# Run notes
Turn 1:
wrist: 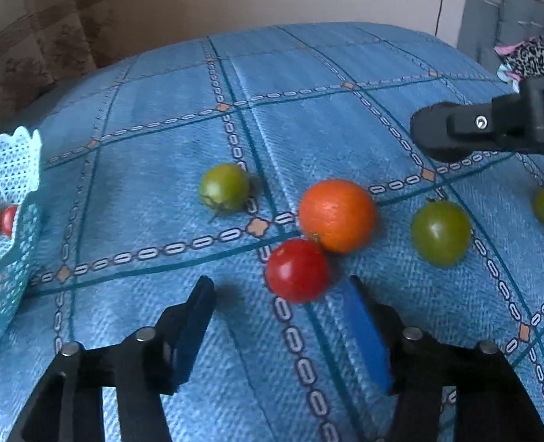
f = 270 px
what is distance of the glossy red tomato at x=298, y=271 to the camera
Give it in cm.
11.3 cm
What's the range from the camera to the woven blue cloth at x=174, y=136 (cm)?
20.3 cm
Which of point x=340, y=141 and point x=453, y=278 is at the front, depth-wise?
point x=453, y=278
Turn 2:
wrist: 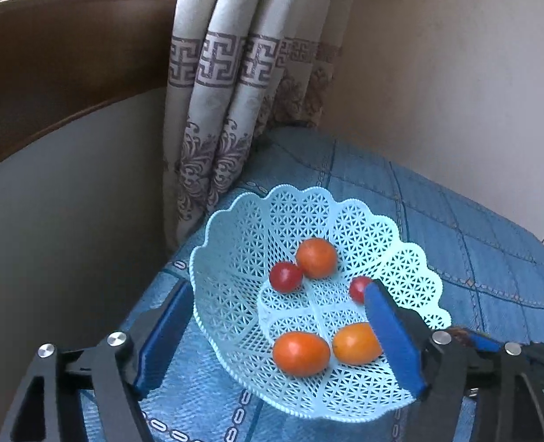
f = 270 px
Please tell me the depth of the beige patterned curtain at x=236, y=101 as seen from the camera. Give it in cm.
23.8 cm
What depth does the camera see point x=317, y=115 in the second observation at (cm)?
75.4 cm
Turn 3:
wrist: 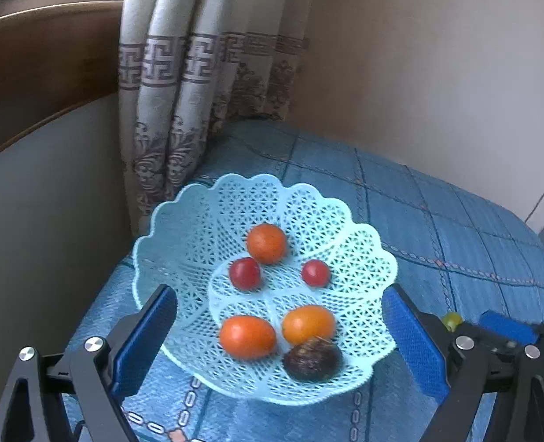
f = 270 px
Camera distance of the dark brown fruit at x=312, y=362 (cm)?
16.0 cm
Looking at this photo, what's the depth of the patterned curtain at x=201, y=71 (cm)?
22.3 cm
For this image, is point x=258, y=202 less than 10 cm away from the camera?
no
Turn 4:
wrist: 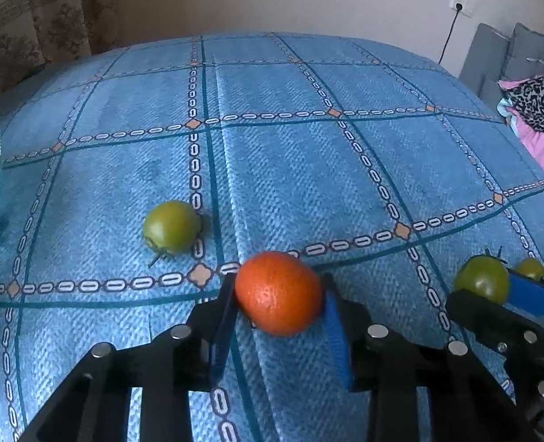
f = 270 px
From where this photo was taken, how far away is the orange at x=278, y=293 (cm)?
9.8 cm
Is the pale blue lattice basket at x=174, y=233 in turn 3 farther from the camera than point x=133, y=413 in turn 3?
yes
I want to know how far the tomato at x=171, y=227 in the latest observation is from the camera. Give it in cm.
12.7 cm
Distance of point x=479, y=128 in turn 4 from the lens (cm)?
25.5 cm
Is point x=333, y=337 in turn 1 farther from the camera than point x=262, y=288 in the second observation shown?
no
